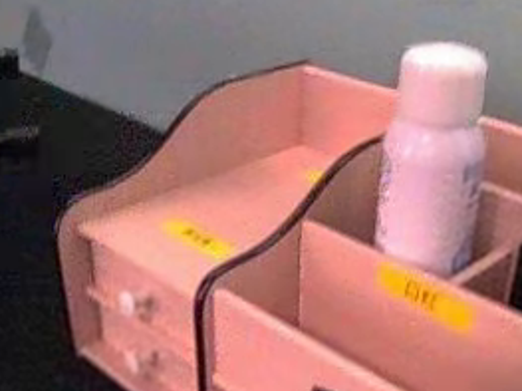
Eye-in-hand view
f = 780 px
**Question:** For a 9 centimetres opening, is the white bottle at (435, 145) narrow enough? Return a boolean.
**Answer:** True

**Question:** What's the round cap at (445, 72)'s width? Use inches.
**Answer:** 1.4 inches

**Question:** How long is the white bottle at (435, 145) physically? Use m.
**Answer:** 0.097 metres

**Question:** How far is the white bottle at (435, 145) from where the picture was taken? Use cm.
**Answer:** 32.3 centimetres

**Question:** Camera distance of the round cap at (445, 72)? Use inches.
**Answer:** 12.2 inches

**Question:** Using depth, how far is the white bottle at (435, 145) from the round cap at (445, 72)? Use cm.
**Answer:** 3.0 centimetres

